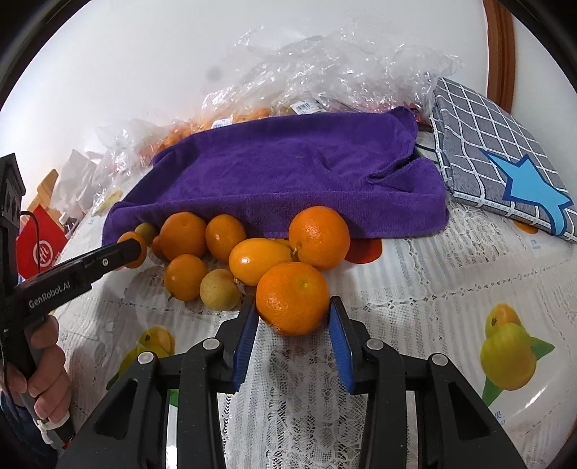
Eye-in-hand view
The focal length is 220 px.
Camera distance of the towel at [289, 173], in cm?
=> 23.1 centimeters
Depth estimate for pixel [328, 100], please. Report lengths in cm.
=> 29.9 centimeters
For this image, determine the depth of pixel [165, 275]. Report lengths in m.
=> 0.139 meters
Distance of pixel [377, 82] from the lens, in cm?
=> 26.5 centimeters
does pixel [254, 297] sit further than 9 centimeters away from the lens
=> yes
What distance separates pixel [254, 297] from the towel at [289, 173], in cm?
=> 15.7 centimeters
